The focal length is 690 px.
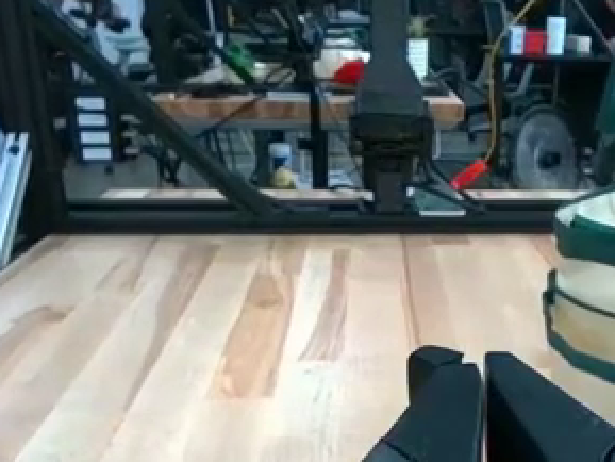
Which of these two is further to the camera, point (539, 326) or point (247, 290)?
point (247, 290)

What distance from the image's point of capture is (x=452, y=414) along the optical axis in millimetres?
79

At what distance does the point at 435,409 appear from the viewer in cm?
8.1

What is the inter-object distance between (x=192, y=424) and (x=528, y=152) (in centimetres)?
326.0

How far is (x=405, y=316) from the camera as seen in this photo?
55.8 centimetres

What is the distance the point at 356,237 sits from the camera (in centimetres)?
73.9

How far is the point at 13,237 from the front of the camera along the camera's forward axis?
72.2cm

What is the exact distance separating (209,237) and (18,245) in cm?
18.7

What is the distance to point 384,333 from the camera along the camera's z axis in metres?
0.531

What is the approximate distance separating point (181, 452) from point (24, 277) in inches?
12.67

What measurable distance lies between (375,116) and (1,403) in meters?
0.430

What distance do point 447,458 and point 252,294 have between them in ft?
1.776

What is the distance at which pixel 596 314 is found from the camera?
0.287 m

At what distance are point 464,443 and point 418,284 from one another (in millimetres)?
553

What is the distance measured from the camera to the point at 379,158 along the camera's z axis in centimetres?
73.6

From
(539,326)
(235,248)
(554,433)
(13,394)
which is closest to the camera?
(554,433)

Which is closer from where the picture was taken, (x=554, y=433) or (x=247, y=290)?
(x=554, y=433)

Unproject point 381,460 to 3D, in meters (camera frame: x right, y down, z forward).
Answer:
(0.008, 0.023, 0.069)

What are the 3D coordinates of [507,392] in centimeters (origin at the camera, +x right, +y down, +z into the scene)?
(2.6, 2.1, 8.5)

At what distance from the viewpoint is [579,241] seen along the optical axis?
306mm

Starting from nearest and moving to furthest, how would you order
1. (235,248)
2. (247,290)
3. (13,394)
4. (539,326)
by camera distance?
(13,394) < (539,326) < (247,290) < (235,248)

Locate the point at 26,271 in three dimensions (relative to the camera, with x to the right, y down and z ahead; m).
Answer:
(-0.249, 0.038, 0.676)

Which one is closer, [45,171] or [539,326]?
[539,326]
